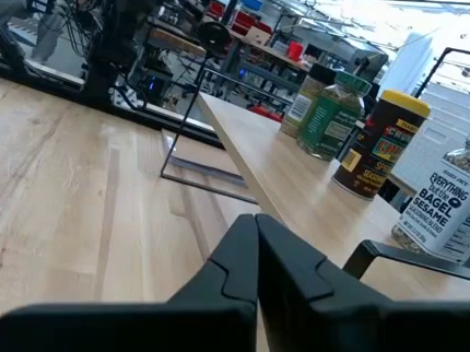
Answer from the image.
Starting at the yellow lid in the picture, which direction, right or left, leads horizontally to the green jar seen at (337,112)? left
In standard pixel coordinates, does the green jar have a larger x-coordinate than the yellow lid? no
